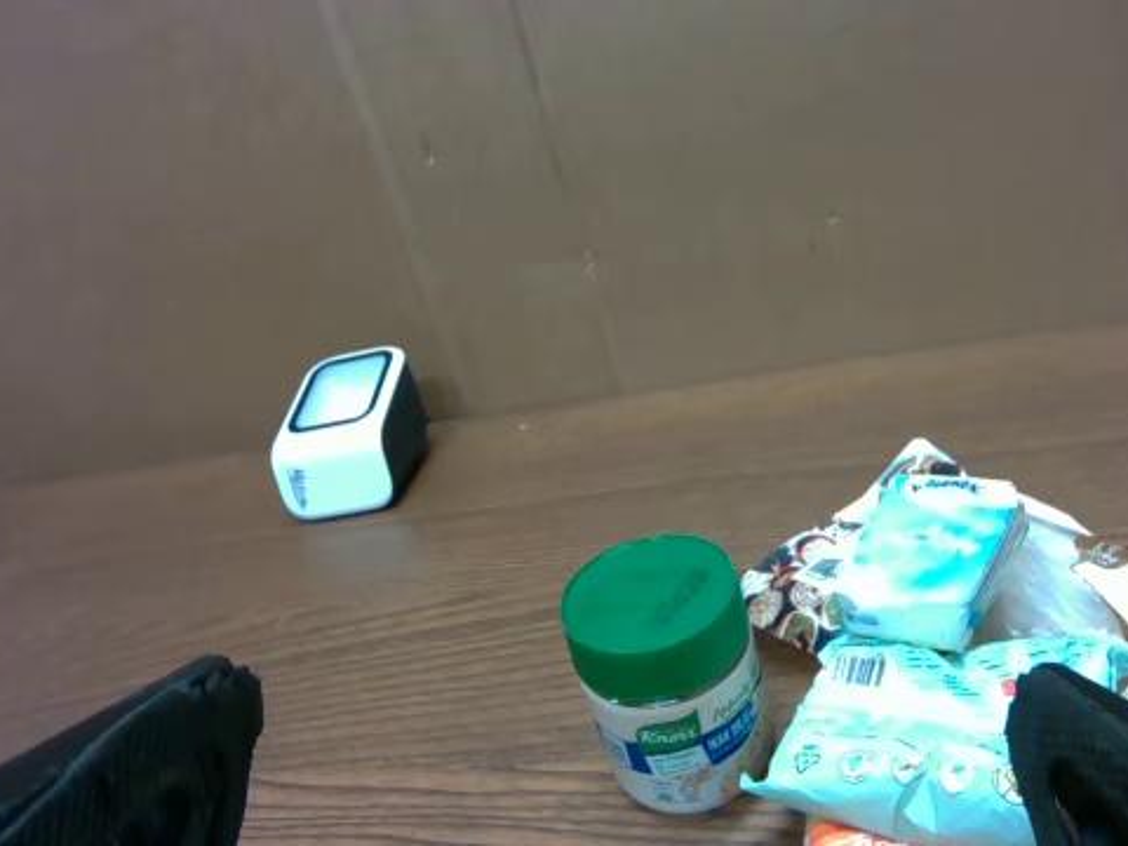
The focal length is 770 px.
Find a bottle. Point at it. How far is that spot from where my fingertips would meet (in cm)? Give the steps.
Where the fingertips would meet: at (647, 699), depth ~ 9.5 cm
Bottle: at (652, 607), depth ~ 26.2 cm
Ahead = object depth - fingertip depth = 26.2 - 9.5 = 16.7 cm
Right of the fingertips ~ 0.1 cm
Down from the fingertips ~ 2.9 cm
Total distance = sqrt(ahead**2 + right**2 + down**2) = sqrt(16.7**2 + 0.1**2 + 2.9**2) = 17.0 cm
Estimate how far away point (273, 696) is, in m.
0.401
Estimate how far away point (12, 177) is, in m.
0.667
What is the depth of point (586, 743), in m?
0.324
